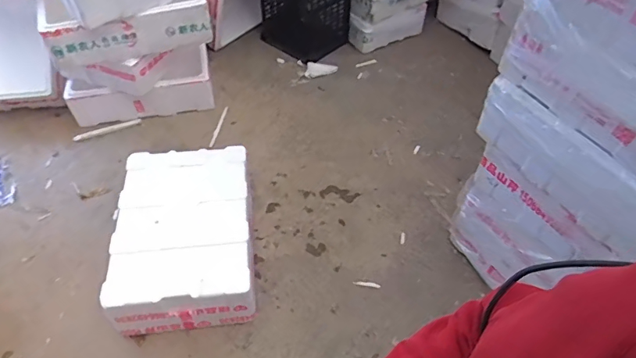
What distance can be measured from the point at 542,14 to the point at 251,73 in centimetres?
164.1

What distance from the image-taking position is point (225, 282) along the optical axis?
1345 mm

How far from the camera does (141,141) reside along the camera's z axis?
2.042m

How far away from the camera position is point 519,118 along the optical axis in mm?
1080

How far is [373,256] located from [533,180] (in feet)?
2.162

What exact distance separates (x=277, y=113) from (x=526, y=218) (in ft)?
4.165

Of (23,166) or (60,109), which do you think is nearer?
(23,166)

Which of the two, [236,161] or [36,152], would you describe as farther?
[36,152]

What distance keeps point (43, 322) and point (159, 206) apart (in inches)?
20.62

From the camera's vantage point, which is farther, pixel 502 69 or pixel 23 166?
pixel 23 166

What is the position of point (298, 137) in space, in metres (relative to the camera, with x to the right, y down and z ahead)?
(-0.090, -0.198, 2.163)

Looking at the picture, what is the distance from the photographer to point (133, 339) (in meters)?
1.418

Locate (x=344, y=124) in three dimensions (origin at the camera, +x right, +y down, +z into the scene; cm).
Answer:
(12.7, -26.4, 222.7)

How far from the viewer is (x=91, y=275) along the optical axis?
1.584m

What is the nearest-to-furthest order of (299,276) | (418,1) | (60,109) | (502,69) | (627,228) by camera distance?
(627,228) < (502,69) < (299,276) < (60,109) < (418,1)

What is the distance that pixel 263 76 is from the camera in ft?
7.794

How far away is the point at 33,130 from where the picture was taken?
85.09 inches

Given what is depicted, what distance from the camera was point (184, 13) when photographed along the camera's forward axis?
1791mm

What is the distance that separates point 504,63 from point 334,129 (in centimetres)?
113.7

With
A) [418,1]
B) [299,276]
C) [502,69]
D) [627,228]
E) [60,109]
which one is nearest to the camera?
[627,228]

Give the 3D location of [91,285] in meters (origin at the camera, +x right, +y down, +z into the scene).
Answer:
(-0.768, 0.362, 1.554)

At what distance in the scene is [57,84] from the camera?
6.816 ft

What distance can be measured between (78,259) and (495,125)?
4.764 feet
